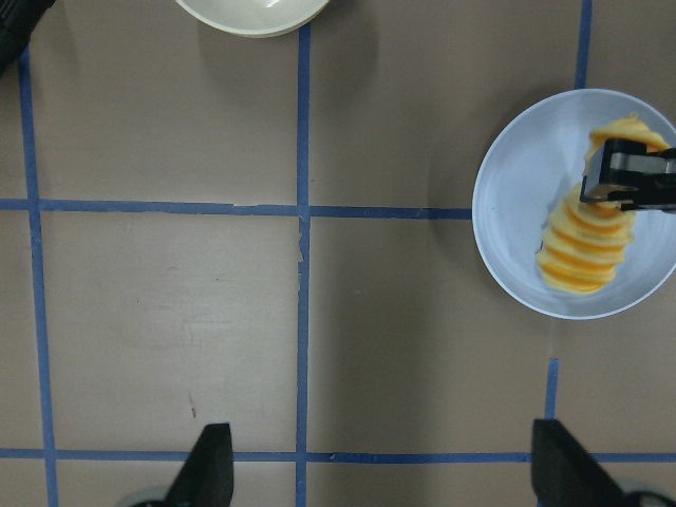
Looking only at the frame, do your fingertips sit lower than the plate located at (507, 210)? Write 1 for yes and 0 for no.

1.

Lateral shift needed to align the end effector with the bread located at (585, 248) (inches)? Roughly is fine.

Compared with the fingertips, the bread located at (585, 248) sits off to the side by 8 in to the right.

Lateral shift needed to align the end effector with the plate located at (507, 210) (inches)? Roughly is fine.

Compared with the fingertips, the plate located at (507, 210) sits off to the side by 5 in to the right.

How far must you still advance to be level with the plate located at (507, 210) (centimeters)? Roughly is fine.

The fingertips would come level with the plate located at (507, 210) after a forward move of 30 cm.

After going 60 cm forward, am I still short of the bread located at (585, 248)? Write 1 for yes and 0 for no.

0

